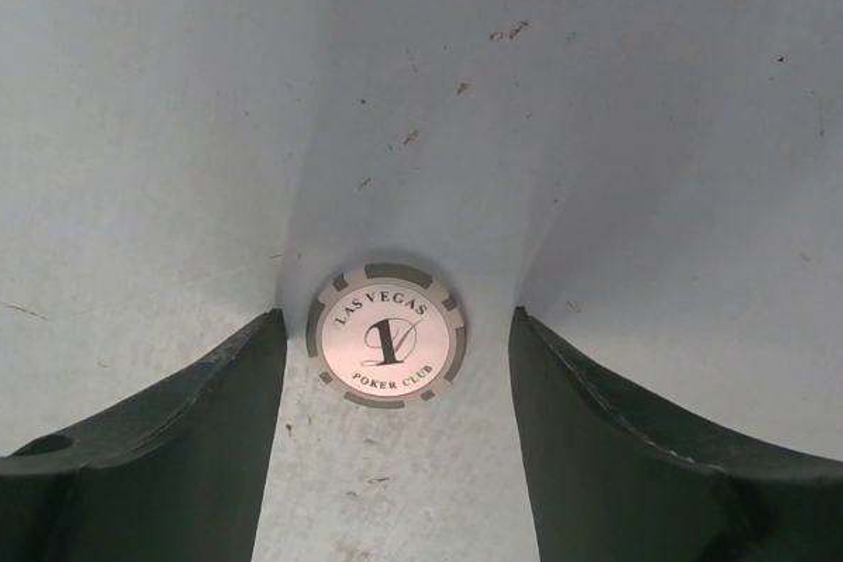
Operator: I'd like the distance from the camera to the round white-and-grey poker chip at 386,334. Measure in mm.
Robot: 151 mm
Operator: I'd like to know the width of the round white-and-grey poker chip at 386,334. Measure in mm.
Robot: 39 mm
